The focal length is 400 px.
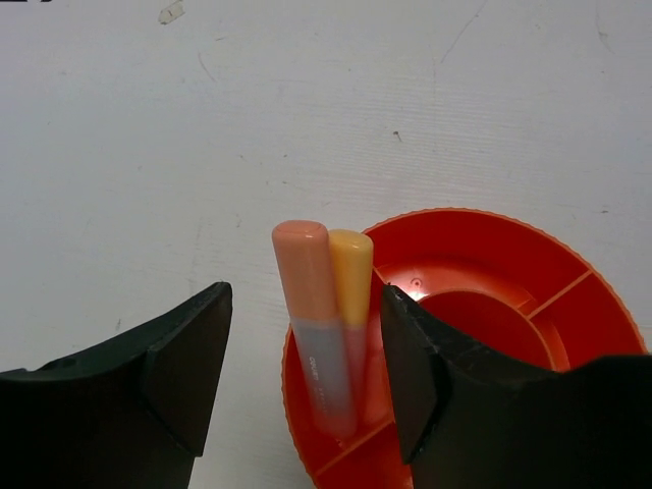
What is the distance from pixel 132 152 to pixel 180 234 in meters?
0.097

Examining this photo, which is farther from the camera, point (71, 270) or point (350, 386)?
point (71, 270)

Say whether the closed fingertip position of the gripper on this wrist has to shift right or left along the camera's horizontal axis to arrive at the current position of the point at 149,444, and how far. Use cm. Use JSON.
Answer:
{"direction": "left", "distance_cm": 2.9}

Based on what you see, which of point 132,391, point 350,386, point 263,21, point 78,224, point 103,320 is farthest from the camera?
point 263,21

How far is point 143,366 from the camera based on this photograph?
3.07 inches

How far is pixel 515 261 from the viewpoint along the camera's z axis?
0.195 meters

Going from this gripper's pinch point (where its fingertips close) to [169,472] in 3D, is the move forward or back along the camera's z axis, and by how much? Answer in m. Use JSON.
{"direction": "back", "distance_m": 0.058}

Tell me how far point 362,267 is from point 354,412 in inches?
2.88

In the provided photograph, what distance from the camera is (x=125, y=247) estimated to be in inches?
12.67

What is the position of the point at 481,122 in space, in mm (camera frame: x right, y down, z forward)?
(122, -94, 298)

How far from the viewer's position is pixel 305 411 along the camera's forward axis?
0.182 metres

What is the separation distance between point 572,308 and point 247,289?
7.94 inches

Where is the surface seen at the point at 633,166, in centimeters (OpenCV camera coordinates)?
(21.4, -5.6, 26.9)

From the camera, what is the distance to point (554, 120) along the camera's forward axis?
289 millimetres

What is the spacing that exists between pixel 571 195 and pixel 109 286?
347mm

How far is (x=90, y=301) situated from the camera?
0.313 meters

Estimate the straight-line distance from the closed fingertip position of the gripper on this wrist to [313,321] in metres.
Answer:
0.022

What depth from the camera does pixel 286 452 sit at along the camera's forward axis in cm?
25.6

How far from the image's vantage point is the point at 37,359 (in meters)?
0.306

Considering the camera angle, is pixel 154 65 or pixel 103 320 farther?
pixel 154 65

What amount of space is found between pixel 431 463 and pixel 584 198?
256mm

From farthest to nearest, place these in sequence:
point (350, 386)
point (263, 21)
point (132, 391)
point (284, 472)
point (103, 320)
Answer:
point (263, 21)
point (103, 320)
point (284, 472)
point (350, 386)
point (132, 391)

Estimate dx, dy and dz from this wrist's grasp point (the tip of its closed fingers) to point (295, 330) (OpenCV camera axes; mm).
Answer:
(-4, 19, 23)

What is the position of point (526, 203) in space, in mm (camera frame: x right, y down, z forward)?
(144, -31, 275)

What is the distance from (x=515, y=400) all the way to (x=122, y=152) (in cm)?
37.6

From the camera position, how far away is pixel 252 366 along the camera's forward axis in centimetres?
27.5

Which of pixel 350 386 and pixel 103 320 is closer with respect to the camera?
pixel 350 386
